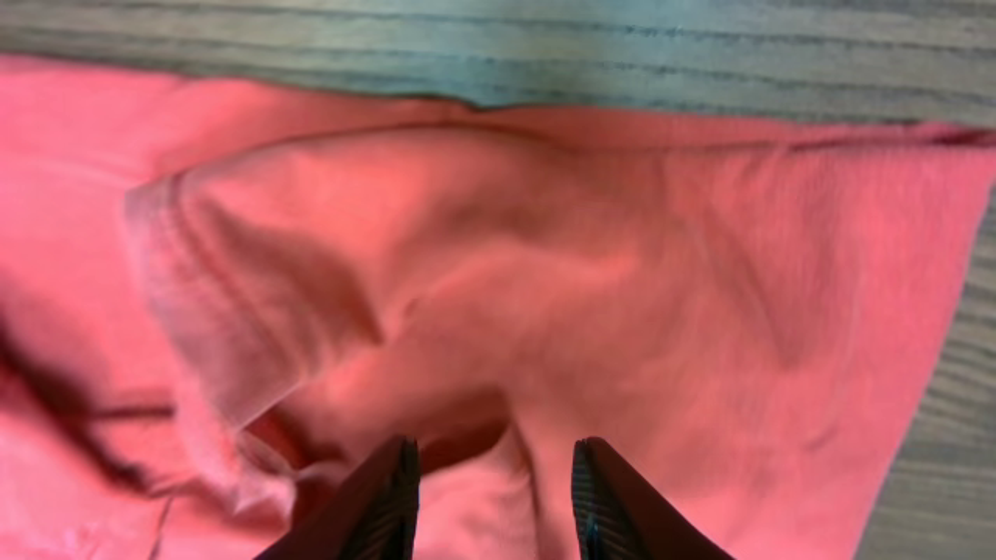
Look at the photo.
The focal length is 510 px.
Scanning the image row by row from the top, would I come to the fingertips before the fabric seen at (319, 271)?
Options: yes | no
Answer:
no
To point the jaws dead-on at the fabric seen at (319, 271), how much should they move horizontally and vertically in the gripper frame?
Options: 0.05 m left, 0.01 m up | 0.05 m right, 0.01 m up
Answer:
0.05 m left, 0.01 m up
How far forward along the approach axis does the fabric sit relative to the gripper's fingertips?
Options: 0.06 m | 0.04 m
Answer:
0.06 m
